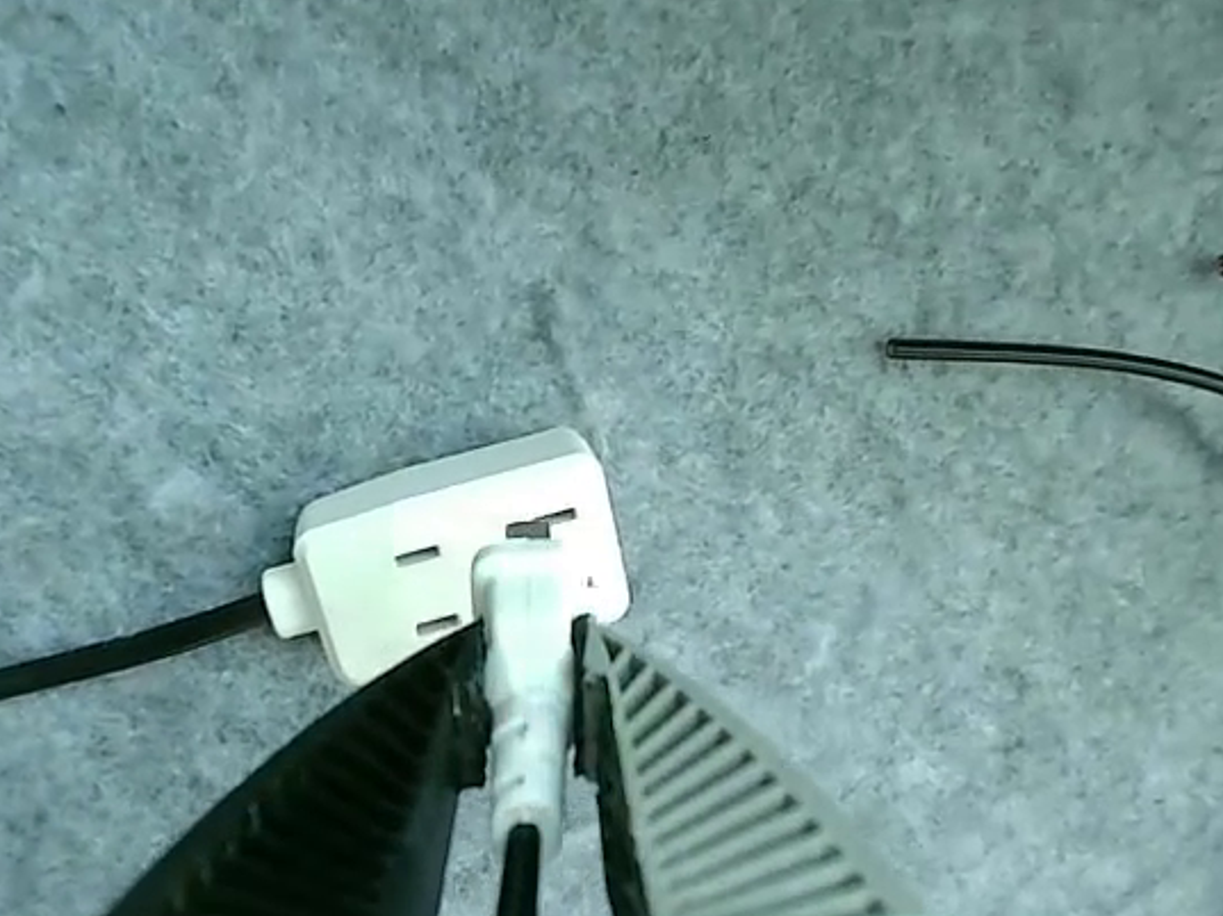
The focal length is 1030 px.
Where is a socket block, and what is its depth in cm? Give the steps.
Location: (404, 570)
Endpoints: (266, 603), (613, 517)
Span in pixels = √((613 − 266)² + (603 − 517)²) = 357 px
Real span ≈ 5.8 cm
Depth = focal length × real span / span in pixels = 1030 × 5.8 / 357 = 16.7 cm
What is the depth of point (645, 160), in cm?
16.9
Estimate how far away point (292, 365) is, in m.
0.164
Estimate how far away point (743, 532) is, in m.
0.193
